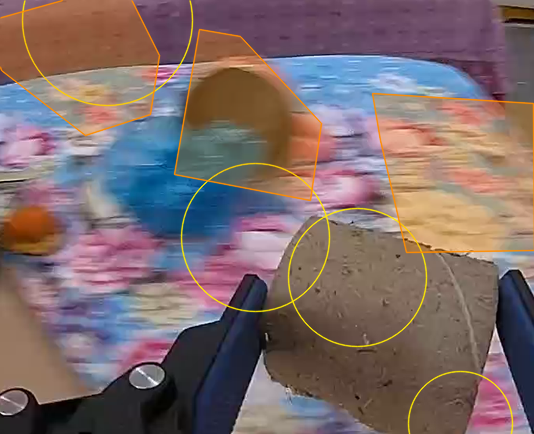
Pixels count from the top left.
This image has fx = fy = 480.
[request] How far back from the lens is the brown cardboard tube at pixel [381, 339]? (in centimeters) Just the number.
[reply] 10.6
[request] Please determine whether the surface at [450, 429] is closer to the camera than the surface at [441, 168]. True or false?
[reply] True.
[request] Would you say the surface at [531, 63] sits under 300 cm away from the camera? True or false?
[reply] True.
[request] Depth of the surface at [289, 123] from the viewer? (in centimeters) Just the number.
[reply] 29.7
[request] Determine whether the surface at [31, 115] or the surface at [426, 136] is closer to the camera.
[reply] surface at [426, 136]
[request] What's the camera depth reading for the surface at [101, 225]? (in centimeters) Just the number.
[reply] 29.4
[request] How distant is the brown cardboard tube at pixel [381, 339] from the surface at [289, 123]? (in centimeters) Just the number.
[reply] 21.0
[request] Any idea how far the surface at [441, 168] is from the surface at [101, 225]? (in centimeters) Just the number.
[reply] 22.4
